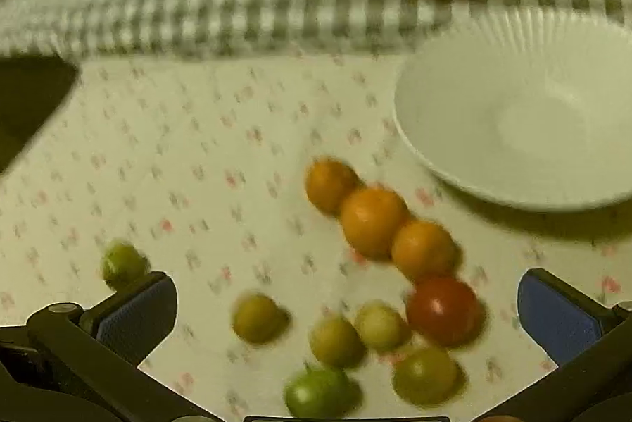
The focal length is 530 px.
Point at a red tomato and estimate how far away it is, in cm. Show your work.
Position in the image: (443, 308)
Opposite edges: (428, 338), (462, 281)
Span in the image = sqrt((462 - 428)^2 + (338 - 281)^2) = 66 px
True span: about 3.5 cm
Depth = focal length * true span / span in the image = 530 * 3.5 / 66 = 28.1 cm
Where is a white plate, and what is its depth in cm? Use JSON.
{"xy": [529, 108], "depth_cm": 38.2}
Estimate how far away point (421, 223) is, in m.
0.297
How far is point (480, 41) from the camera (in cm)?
41.0
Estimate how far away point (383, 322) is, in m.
0.266
